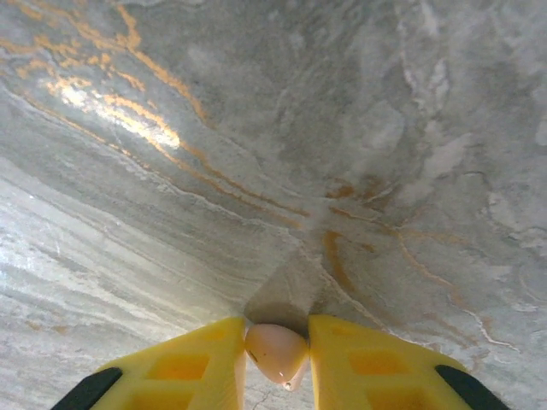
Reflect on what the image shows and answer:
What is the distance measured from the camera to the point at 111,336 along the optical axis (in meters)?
0.101

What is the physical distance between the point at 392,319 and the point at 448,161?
0.160 feet

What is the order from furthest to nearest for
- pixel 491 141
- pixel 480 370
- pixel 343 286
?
1. pixel 480 370
2. pixel 343 286
3. pixel 491 141

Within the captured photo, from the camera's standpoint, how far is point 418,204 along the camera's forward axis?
67mm

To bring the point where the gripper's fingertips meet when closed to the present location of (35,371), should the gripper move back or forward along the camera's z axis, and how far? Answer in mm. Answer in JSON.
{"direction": "forward", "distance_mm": 23}

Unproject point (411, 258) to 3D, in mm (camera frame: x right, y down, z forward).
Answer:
(31, 12, 76)

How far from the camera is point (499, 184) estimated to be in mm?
63

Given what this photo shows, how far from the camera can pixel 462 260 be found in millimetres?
76

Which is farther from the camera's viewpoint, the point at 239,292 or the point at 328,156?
the point at 239,292

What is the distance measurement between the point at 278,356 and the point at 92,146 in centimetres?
6.5

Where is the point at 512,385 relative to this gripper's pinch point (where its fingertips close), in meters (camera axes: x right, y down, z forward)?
(0.076, 0.023, 0.014)

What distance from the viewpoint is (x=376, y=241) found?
0.073m

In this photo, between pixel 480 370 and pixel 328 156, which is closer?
pixel 328 156

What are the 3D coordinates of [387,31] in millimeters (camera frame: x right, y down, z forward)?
(17, -26, 49)

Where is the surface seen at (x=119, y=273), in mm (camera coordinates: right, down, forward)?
(-39, 17, 84)

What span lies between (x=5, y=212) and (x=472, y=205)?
10.0 centimetres

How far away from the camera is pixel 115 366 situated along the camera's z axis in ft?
0.215

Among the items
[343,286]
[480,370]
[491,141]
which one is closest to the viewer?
[491,141]

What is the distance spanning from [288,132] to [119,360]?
57 mm

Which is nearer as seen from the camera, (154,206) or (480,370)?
(154,206)

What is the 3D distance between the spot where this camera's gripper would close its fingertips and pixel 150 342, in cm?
4.1

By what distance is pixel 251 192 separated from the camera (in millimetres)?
67

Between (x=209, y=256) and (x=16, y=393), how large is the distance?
0.114 m

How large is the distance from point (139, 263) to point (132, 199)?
1.9 cm

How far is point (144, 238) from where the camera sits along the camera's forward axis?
2.99 inches

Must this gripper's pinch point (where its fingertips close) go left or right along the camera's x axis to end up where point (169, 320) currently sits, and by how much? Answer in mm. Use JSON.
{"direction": "left", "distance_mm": 31}

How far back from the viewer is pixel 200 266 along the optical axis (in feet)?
0.264
